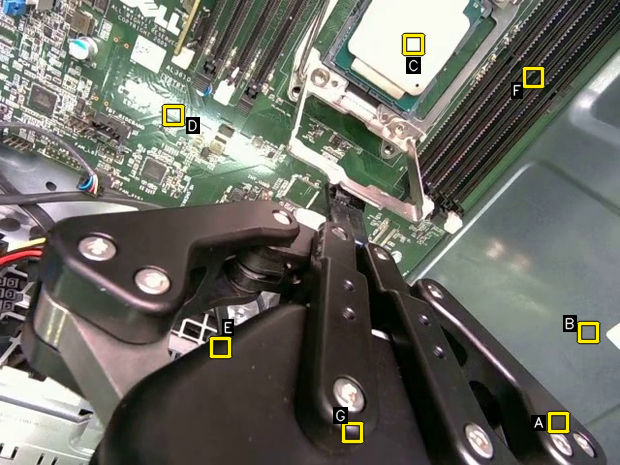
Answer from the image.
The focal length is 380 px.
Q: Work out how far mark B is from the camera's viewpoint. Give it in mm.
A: approximately 137 mm
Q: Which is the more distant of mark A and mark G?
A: mark A
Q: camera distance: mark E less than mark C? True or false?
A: true
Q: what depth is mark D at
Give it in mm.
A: approximately 187 mm
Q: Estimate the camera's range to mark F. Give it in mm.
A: approximately 183 mm
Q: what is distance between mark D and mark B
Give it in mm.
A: approximately 198 mm
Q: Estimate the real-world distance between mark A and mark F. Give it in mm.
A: approximately 160 mm
